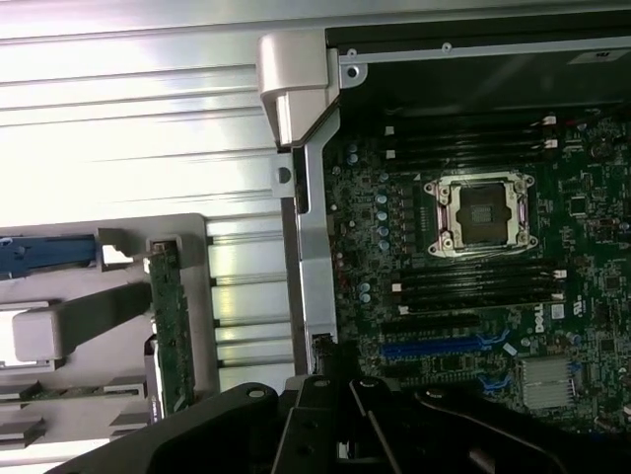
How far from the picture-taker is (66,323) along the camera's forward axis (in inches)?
9.16

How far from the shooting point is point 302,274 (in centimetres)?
20.2

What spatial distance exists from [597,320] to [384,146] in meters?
0.257

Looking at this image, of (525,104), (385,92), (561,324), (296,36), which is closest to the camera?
(296,36)

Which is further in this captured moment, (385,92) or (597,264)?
(597,264)

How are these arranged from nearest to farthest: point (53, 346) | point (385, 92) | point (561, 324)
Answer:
point (53, 346) → point (385, 92) → point (561, 324)

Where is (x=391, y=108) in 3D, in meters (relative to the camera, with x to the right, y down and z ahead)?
(0.064, -0.111, 0.321)

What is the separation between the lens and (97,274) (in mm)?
362

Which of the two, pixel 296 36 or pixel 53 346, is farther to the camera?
pixel 53 346

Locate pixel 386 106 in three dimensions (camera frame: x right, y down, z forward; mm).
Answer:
(59, -110, 315)

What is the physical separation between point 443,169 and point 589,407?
0.263 meters

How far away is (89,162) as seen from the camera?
0.365m

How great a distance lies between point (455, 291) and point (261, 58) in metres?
0.258

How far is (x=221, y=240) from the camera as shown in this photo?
1.206 feet

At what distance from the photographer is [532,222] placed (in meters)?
0.354

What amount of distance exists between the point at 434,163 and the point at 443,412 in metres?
0.287

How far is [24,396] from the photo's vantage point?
1.130ft

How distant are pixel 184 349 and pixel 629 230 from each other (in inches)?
16.45

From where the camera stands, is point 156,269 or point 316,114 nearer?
point 316,114

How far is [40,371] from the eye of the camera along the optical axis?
13.88 inches

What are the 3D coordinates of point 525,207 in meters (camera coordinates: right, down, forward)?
(0.191, -0.031, 0.349)

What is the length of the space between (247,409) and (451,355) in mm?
306

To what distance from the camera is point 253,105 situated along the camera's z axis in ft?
1.187
